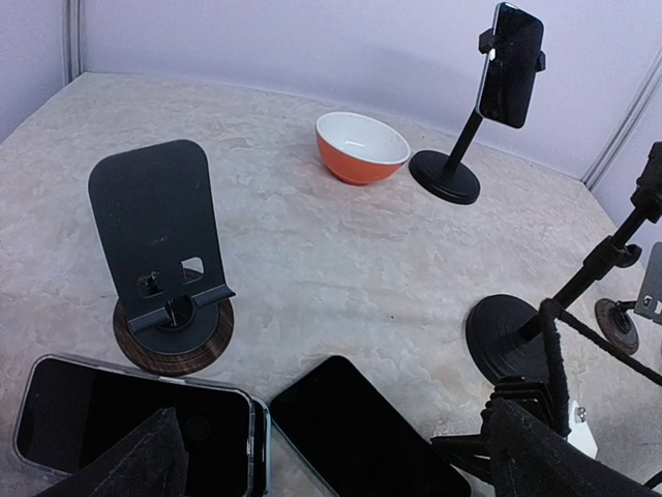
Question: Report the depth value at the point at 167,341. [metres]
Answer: 0.232 m

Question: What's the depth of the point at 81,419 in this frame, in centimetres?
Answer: 16.5 cm

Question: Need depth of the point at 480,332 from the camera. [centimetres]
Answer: 31.2 cm

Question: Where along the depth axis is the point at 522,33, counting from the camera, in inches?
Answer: 13.0 in

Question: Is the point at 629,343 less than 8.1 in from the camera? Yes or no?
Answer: no

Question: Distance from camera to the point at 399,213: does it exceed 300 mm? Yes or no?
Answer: yes

